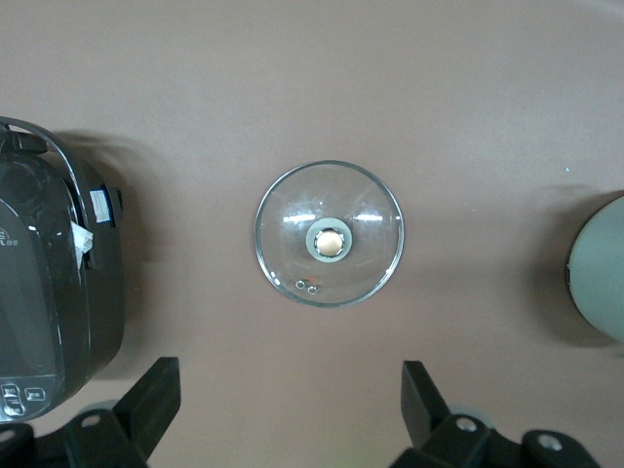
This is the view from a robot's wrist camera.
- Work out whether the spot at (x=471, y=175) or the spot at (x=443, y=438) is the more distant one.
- The spot at (x=471, y=175).
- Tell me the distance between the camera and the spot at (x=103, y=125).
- Approximately 593 mm.
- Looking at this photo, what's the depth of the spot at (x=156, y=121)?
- Approximately 592 mm.
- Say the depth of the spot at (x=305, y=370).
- Approximately 656 mm.
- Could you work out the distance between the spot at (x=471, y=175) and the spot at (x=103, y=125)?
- Approximately 590 mm.
